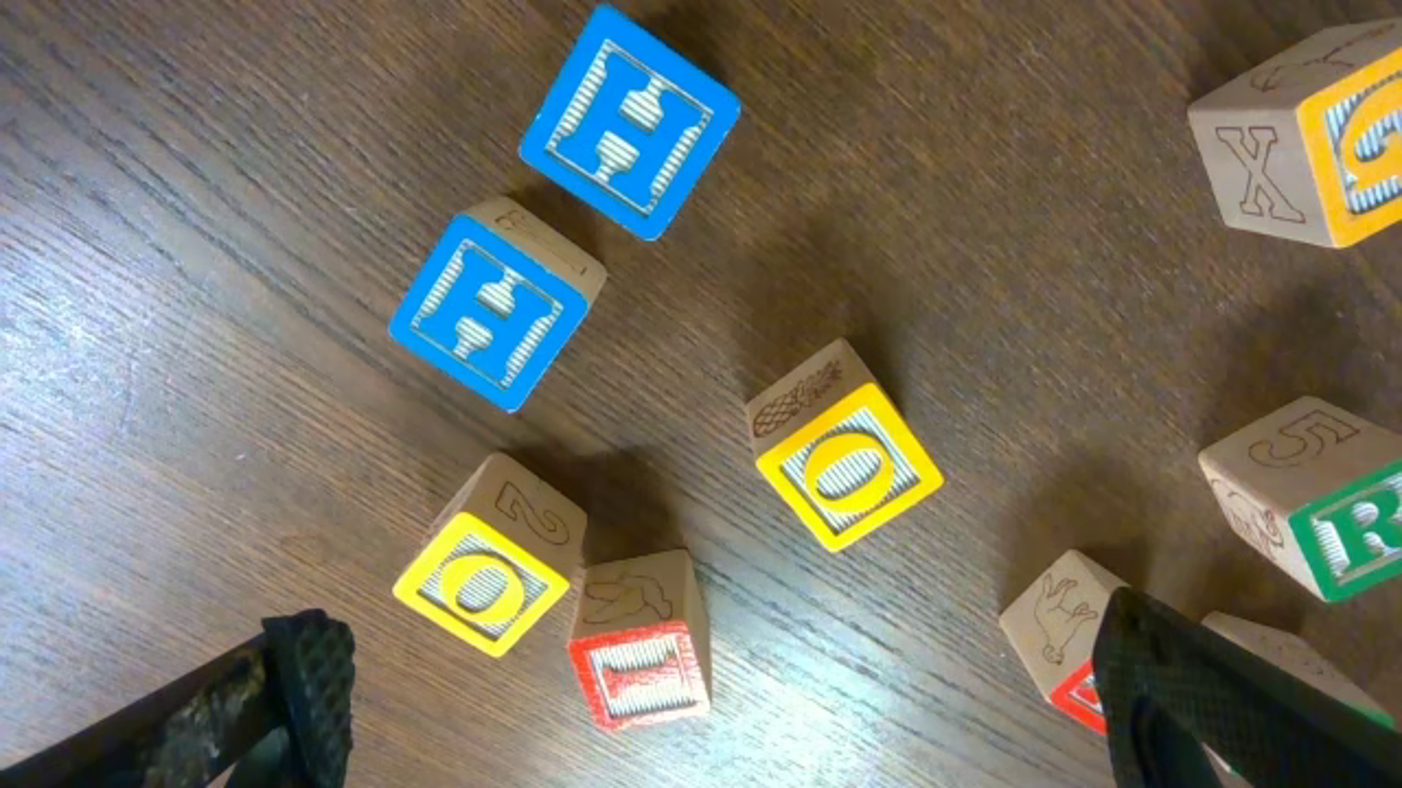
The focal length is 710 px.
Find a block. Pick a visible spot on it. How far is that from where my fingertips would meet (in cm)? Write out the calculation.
Where the fingertips would meet: at (695, 646), depth ≈ 9.5 cm
Block: at (636, 119), depth ≈ 12.5 cm
Forward = object depth - fingertip depth = 12.5 - 9.5 = 3.0 cm
Right of the fingertips ≈ -1.1 cm
Down from the fingertips ≈ -8.2 cm
Total distance = √(forward² + right² + down²) = √(3.0² + (-1.1)² + (-8.2)²) = 8.8 cm
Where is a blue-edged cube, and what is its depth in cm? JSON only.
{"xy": [509, 283], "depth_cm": 13.6}
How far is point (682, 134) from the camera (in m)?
0.126
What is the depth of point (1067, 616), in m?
0.182
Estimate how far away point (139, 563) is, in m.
0.195
